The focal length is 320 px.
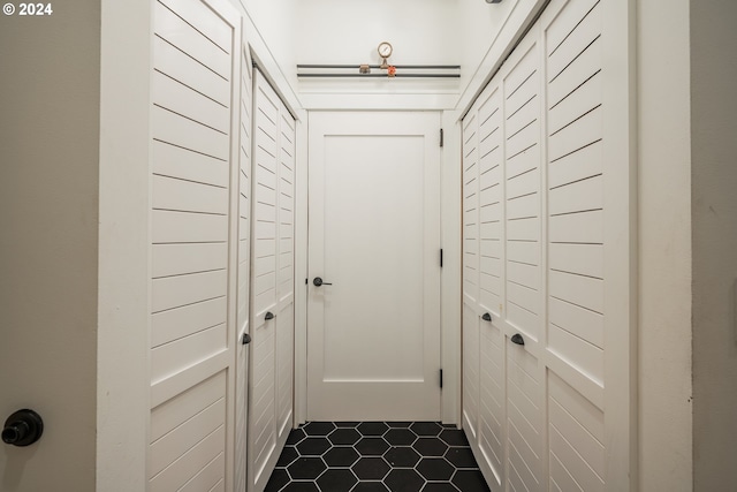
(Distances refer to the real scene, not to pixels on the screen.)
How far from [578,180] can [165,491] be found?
1.40 m

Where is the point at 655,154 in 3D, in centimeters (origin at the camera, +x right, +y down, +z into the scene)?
(55, -18, 62)

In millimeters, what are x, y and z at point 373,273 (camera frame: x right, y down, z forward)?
(35, 189, 2184)

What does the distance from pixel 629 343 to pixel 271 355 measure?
1.51m

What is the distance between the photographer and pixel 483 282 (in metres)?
1.69

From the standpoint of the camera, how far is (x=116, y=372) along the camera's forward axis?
70 cm

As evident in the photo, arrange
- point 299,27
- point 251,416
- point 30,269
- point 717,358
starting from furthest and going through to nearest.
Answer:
point 299,27 > point 251,416 > point 30,269 > point 717,358

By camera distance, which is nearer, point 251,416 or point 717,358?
point 717,358

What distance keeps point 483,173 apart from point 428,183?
1.76 feet

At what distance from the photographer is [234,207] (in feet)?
3.65

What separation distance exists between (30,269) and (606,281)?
126 cm

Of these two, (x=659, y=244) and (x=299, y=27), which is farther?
(x=299, y=27)

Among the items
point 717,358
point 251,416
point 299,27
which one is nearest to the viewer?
point 717,358

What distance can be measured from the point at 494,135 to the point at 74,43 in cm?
147

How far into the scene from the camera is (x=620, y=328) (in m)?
0.69

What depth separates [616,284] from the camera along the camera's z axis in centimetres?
71

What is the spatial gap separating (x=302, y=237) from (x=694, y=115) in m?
1.89

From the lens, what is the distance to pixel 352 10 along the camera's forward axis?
86.0 inches

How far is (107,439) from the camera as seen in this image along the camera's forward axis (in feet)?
2.26

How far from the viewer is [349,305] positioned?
7.14ft

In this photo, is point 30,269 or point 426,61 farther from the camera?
point 426,61

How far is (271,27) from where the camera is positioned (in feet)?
5.08

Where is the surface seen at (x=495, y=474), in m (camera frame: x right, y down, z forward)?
(0.59, 1.06, 1.49)
